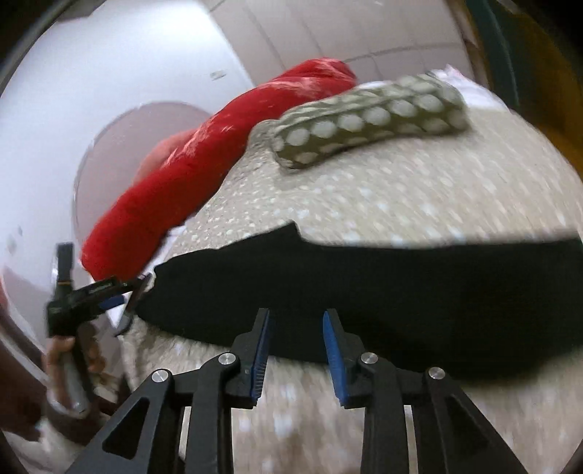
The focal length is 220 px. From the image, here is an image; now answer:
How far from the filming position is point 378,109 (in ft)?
0.99

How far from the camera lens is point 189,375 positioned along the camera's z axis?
0.07 meters

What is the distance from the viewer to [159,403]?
51 millimetres

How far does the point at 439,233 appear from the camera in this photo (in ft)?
0.60

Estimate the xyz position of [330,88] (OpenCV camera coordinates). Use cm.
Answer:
(17.6, -79.8, 82.0)

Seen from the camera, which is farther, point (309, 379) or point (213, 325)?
point (213, 325)

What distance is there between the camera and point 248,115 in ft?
1.93

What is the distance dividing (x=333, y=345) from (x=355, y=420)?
0.08 meters

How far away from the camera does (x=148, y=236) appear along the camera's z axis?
1.622 feet

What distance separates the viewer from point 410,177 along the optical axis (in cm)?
26.1

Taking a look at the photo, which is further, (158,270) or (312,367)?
(158,270)

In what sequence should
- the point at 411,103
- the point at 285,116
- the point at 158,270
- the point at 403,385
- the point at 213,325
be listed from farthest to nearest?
the point at 285,116
the point at 158,270
the point at 411,103
the point at 213,325
the point at 403,385

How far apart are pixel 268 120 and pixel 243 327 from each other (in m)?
0.64

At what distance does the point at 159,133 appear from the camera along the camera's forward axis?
123.0 cm

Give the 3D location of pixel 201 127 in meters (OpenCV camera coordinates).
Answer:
(-0.305, -0.437, 0.611)

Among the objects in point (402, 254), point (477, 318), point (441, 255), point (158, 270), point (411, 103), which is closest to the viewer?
point (477, 318)

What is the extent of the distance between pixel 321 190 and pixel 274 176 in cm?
18.7

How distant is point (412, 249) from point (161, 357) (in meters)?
0.32

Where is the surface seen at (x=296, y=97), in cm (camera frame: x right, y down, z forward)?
(1.2, -60.4, 68.6)

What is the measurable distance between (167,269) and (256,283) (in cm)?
21.0

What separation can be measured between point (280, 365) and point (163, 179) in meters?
0.54

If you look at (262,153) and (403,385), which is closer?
(403,385)

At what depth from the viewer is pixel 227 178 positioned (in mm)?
577
